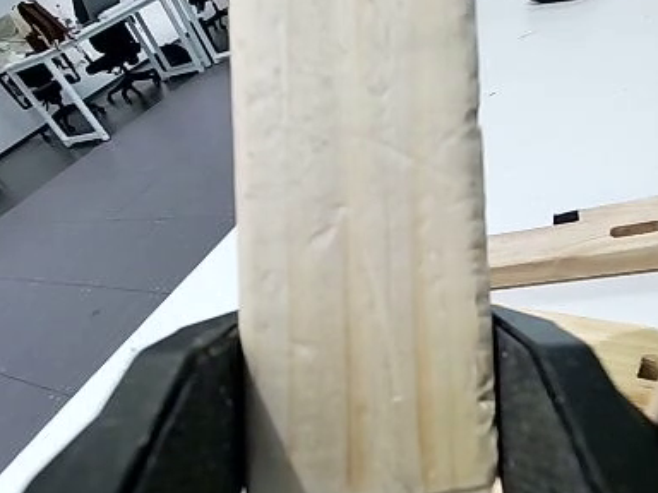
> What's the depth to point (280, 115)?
Roughly 8.7 centimetres.
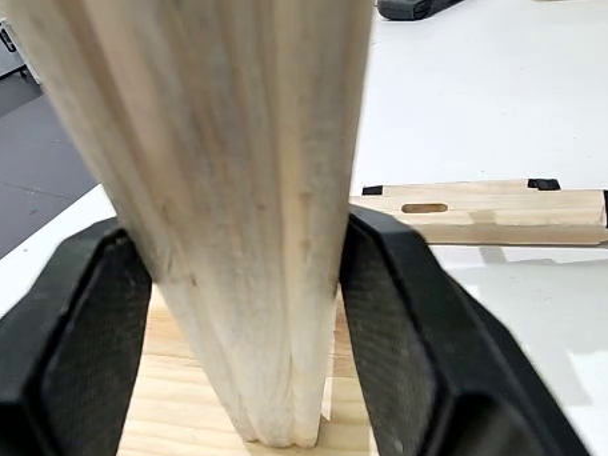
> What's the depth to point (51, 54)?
Roughly 5.4 centimetres.
